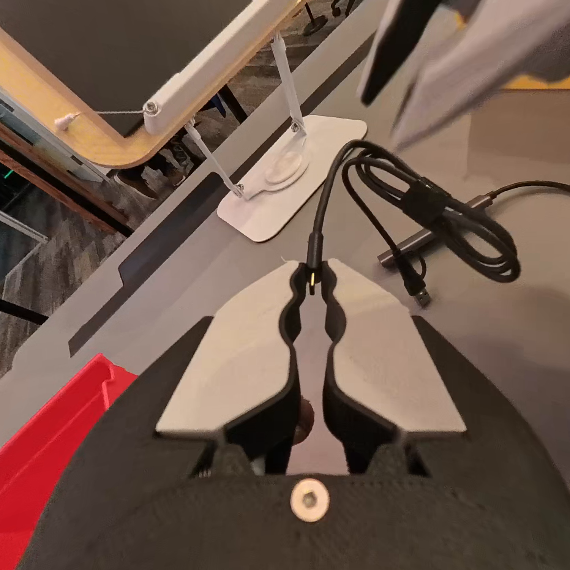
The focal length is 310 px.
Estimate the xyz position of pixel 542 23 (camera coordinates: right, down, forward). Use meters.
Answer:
(0.066, -0.067, 0.073)

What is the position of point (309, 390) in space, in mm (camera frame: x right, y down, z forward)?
(23, 92, 264)

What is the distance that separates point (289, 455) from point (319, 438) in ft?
0.094

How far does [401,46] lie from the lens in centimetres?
11.2

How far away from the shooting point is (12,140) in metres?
2.142

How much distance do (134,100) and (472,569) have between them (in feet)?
1.260

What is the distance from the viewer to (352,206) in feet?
1.151

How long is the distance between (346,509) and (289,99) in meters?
0.490

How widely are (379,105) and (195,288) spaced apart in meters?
0.364

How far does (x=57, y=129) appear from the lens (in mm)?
315

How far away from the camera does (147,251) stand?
0.574 m

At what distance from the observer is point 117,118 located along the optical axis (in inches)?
12.20

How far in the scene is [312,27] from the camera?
2.773 metres

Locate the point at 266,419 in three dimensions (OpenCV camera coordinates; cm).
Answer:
(-0.3, 3.0, 6.8)

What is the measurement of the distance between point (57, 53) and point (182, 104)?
0.121 m

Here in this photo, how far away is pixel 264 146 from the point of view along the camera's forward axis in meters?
0.543

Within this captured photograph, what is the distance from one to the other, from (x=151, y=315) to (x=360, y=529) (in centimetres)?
46.0

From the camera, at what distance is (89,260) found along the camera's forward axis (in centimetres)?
268.8

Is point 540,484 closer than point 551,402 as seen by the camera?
Yes
